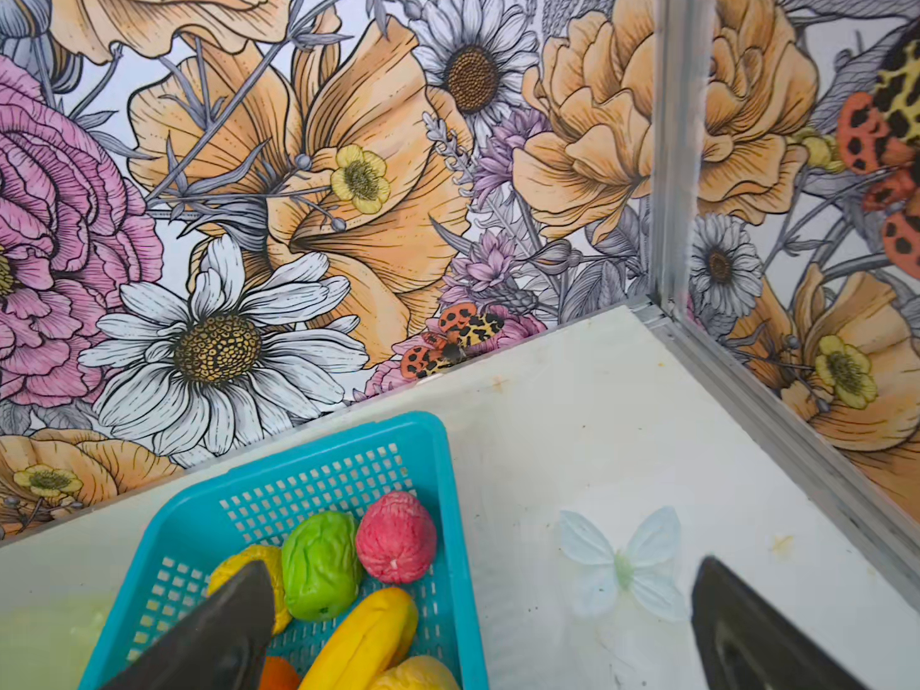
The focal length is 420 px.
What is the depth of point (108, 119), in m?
0.360
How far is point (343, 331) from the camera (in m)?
0.527
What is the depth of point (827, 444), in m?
0.429
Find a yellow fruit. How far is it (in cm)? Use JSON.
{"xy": [369, 642], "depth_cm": 30.3}
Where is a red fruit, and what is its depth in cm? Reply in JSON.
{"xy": [398, 537], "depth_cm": 34.1}
